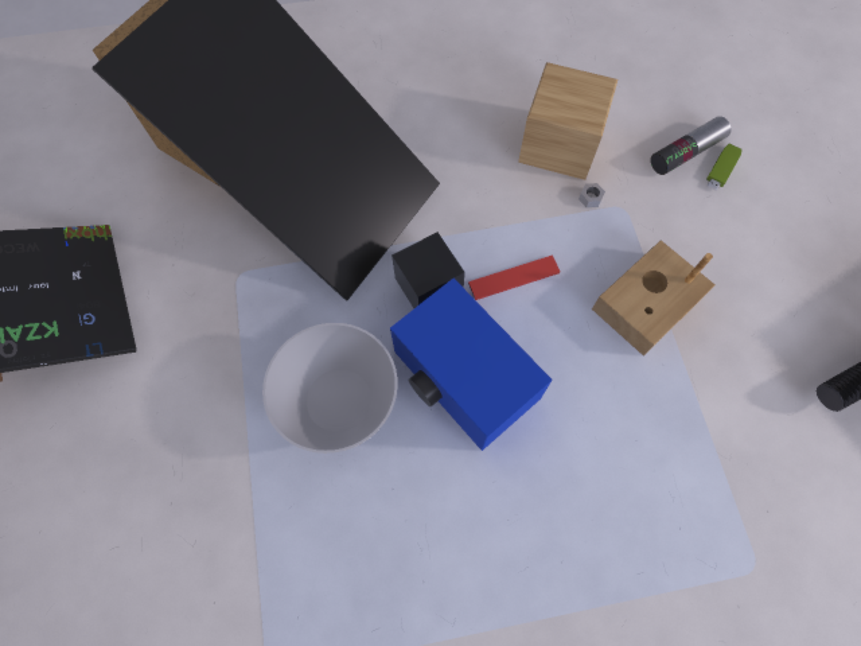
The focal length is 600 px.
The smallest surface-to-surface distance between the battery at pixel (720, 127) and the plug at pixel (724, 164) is 0.5 centimeters.
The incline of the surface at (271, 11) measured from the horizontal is 38 deg.
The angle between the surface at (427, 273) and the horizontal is 0 deg.
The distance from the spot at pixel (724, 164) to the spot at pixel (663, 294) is 13.7 centimeters.
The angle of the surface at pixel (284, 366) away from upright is 24 deg.
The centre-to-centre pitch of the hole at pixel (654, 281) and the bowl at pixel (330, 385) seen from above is 22.8 centimeters.
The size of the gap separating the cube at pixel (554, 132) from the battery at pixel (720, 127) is 4.3 centimeters.
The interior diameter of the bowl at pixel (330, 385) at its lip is 8.0 centimeters.
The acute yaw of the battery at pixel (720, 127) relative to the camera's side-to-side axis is 33 deg.
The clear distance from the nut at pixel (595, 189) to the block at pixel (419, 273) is 11.9 centimeters.
